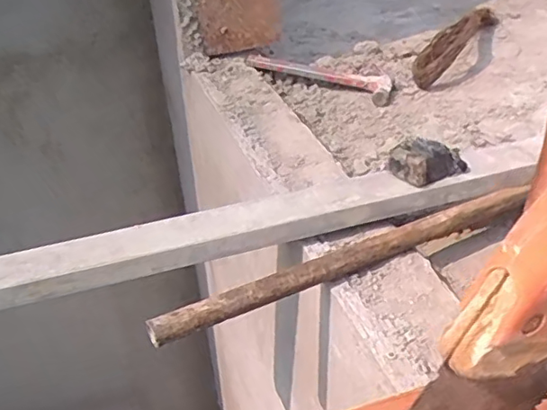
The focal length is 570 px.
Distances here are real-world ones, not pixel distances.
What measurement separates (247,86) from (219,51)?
0.510ft

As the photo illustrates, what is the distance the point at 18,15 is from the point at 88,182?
754 millimetres

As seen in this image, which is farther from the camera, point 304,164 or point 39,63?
point 39,63

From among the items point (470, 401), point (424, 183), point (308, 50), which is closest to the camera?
point (470, 401)

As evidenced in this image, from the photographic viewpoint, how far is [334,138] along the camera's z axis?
3.071 ft

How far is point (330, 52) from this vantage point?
1220 mm

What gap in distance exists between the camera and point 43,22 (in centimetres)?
119.8

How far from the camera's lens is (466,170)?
2.305ft

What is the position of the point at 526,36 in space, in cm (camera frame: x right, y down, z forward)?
(55.0, -36.7, 126.2)

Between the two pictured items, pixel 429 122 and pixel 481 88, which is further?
pixel 481 88

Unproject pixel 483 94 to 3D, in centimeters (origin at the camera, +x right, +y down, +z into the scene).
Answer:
(38.5, -20.2, 106.1)

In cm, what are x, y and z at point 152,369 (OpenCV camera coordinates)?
(-46.4, 63.4, 215.5)

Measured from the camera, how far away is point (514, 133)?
0.95 meters

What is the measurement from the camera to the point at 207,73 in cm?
104.8

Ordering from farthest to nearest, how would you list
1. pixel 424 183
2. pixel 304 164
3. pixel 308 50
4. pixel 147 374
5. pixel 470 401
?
pixel 147 374, pixel 308 50, pixel 304 164, pixel 424 183, pixel 470 401

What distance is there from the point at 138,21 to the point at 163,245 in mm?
932

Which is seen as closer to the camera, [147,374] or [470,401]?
[470,401]

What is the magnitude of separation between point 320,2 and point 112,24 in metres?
0.52

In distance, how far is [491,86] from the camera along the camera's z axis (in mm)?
1083

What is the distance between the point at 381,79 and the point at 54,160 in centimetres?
104.7

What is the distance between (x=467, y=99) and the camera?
104.3 cm

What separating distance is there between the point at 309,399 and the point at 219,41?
2.232ft

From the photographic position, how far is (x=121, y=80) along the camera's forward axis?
1.48 m
